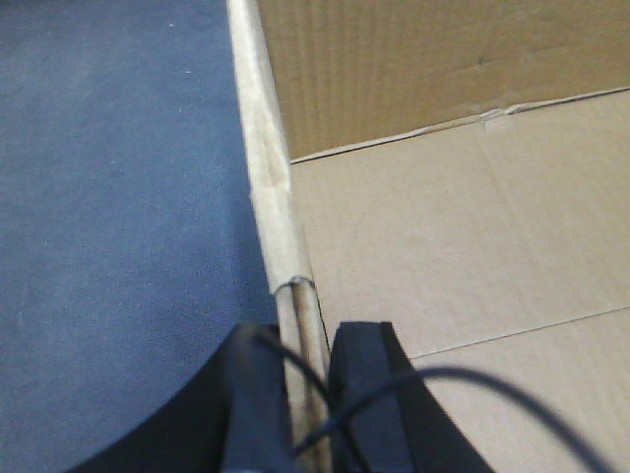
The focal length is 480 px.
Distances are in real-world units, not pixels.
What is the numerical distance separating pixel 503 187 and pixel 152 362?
1.100 ft

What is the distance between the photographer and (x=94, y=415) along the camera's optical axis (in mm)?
425

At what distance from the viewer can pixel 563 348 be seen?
0.879ft

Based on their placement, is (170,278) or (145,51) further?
(145,51)

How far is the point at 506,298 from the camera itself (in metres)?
0.28

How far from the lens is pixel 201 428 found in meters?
0.07

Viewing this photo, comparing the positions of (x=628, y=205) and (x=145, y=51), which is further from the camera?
(x=145, y=51)

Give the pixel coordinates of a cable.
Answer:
[472,379]

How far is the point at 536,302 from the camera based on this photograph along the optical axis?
0.929ft

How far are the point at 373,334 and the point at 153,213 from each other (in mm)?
471

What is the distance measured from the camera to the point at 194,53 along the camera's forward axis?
0.68 meters

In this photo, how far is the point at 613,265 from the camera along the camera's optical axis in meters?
0.29

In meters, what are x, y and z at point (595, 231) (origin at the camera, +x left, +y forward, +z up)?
(-0.181, 0.304, -0.010)

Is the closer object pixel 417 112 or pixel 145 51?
pixel 417 112

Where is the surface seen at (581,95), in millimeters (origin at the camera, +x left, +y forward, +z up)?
(-196, 345, 85)

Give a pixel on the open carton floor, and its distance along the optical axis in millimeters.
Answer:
[452, 247], 302 millimeters

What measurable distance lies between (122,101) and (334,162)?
1.363ft

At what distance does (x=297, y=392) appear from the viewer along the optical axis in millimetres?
92

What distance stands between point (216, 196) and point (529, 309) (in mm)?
307
